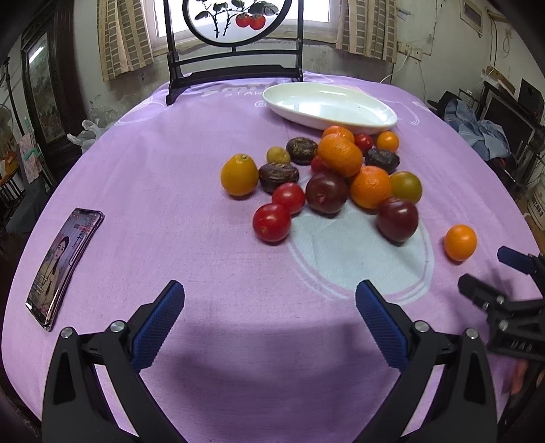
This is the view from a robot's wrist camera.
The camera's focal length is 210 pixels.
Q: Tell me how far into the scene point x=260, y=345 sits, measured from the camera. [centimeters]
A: 12.4 cm
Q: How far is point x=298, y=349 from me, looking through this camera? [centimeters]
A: 12.2 cm
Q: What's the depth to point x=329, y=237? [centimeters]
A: 17.7 cm
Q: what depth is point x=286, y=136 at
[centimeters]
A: 28.5 cm
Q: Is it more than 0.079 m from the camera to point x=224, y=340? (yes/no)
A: yes
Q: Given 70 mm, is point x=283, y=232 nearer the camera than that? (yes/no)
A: no
